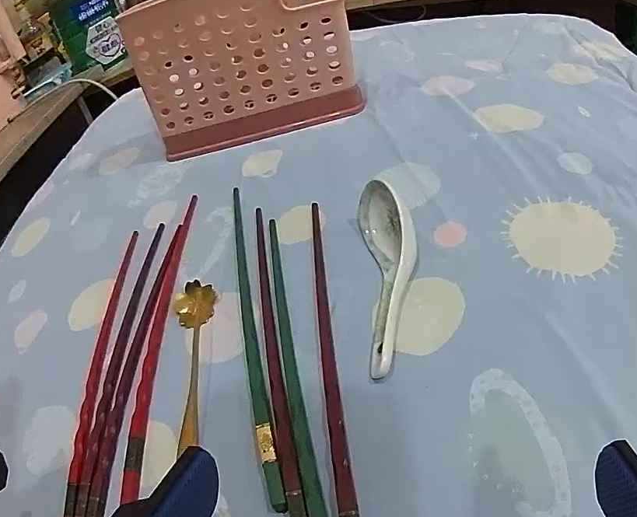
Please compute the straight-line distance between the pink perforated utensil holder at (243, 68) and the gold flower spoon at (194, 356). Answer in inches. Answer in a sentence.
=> The actual distance between the pink perforated utensil holder at (243, 68) and the gold flower spoon at (194, 356) is close to 9.4 inches.
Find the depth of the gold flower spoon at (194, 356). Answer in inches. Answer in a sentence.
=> The depth of the gold flower spoon at (194, 356) is 9.9 inches.
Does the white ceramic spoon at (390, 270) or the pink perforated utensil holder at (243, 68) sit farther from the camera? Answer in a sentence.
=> Checking the white ceramic spoon at (390, 270) against the pink perforated utensil holder at (243, 68), the farther from the camera turns out to be the pink perforated utensil holder.
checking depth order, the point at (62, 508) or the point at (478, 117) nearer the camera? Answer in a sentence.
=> In this photo, of the point at (62, 508) and the point at (478, 117), the one closer to the camera is the point at (62, 508).
